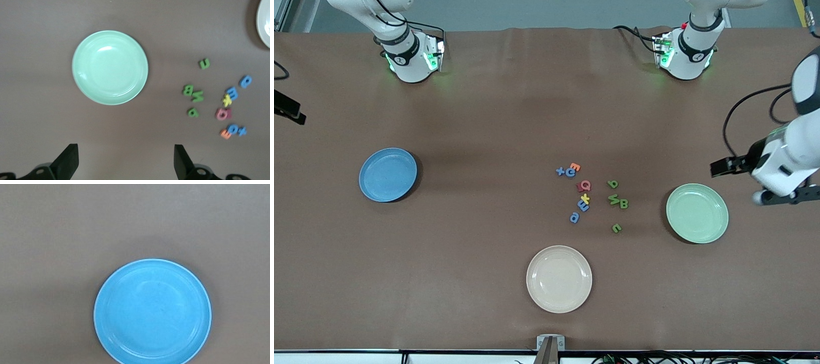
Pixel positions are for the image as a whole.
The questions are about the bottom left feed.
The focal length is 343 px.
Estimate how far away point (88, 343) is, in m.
0.612
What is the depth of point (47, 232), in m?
0.569
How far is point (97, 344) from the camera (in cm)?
61.3
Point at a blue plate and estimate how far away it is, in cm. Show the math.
Pixel: (153, 316)
Opposite edges: (94, 315), (211, 315)
Apparent size = 211 - 94 = 117 px
Real size: about 19.7 cm
Distance = focal length * real size / apparent size = 343 * 19.7 / 117 = 57.8 cm
